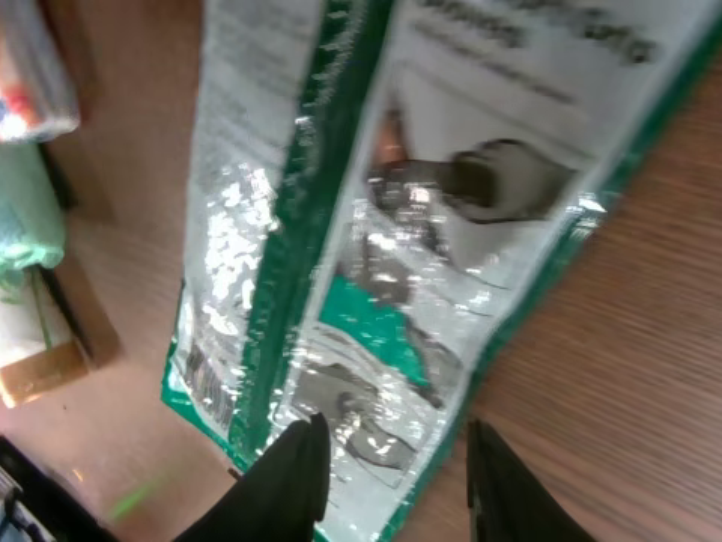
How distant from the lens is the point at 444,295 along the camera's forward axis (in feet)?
0.435

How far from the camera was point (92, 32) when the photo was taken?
210mm

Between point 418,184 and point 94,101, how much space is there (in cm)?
18.0

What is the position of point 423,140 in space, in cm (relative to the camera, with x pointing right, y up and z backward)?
(1.6, 3.2, -12.0)

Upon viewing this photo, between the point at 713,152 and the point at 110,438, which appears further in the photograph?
the point at 110,438

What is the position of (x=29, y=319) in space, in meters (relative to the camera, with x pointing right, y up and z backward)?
(-0.199, -0.029, -0.302)

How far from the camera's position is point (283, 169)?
0.150 metres

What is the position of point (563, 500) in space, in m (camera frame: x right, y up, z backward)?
(0.064, -0.073, -0.150)

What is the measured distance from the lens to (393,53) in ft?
0.386

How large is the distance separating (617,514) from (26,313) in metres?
0.324

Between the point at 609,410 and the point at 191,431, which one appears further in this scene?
the point at 191,431

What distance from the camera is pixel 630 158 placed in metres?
0.104

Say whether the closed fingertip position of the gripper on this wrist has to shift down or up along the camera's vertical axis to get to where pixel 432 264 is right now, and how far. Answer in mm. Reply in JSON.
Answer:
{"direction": "up", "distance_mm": 36}

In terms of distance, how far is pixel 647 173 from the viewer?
106 millimetres

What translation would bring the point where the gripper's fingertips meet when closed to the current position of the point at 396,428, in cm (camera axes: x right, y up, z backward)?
(0.7, -1.9, -7.1)

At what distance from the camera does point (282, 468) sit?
7.4 centimetres

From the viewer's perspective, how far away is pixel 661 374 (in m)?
0.119

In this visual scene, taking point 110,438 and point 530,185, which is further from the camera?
point 110,438

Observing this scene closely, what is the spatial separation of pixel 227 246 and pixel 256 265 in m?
0.015

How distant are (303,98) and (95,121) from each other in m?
0.146

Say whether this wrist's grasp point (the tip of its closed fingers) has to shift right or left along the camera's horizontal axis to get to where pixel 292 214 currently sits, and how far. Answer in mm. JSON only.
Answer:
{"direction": "left", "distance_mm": 26}

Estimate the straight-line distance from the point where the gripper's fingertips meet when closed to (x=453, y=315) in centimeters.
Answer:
4.9

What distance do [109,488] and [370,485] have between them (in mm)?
330

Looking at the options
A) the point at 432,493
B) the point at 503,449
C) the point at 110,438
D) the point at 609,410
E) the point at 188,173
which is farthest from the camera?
the point at 110,438

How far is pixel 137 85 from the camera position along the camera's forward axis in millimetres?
204

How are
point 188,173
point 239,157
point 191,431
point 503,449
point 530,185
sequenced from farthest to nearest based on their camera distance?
point 191,431 → point 188,173 → point 239,157 → point 530,185 → point 503,449

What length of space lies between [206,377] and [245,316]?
5.5 cm
